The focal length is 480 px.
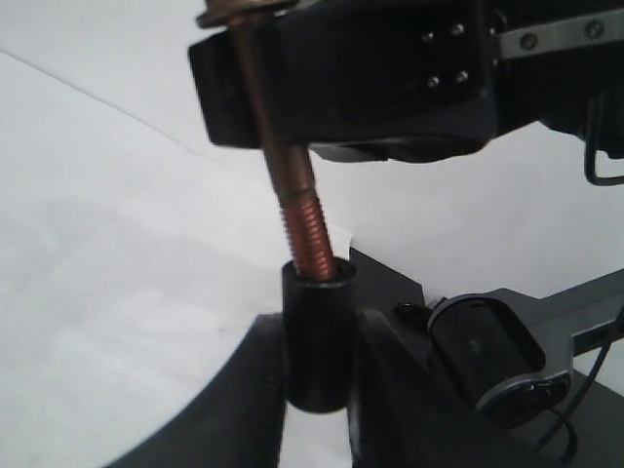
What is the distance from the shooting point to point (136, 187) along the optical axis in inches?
22.06

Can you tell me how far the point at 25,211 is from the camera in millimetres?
445

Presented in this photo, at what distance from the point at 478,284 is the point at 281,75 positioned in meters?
0.69

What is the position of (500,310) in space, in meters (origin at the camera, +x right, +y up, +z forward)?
(0.153, -0.079, 0.395)

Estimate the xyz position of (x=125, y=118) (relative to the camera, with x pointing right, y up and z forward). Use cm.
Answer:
(-26.1, 13.2, 67.6)

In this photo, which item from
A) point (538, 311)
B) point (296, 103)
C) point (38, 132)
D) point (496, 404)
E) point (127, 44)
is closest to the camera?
point (296, 103)

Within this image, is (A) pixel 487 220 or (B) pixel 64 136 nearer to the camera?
(B) pixel 64 136

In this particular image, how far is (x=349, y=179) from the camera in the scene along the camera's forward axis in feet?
2.22

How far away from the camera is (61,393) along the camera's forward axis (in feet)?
1.08

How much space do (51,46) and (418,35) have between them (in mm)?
671

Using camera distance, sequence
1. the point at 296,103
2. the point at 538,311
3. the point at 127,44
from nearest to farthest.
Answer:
the point at 296,103, the point at 538,311, the point at 127,44

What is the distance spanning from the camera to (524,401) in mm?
349

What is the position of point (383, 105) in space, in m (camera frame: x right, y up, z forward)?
(0.016, 0.024, 0.110)

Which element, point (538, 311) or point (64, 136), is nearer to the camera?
point (538, 311)

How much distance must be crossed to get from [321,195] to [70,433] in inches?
17.71

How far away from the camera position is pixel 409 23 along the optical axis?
108 millimetres

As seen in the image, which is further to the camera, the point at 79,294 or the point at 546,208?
the point at 546,208

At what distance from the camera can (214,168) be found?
0.69 meters

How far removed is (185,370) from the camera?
39.5cm

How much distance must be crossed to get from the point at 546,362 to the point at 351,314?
12.15 inches

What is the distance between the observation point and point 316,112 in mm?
106

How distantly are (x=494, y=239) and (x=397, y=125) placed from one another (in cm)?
62.9

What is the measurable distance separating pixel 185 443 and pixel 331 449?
0.37 meters
